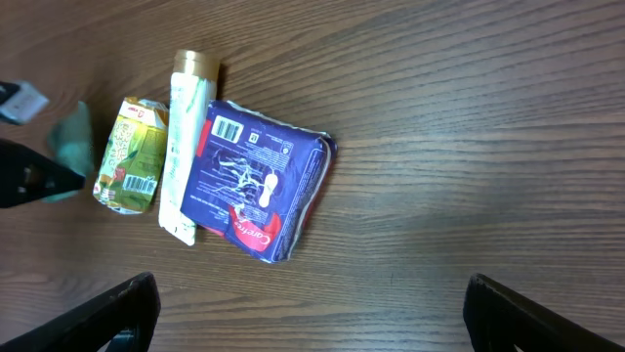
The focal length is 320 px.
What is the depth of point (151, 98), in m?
0.414
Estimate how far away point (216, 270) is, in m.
0.374
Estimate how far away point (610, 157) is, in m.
0.239
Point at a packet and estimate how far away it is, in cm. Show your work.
Position in the image: (124, 187)
Edges: (117, 212), (151, 101)
Apparent size = √((151 − 117)² + (212 − 101)²) = 116 px
Real size ≈ 13.9 cm
Depth = focal length × real size ÷ apparent size = 320 × 13.9 ÷ 116 = 38.3 cm
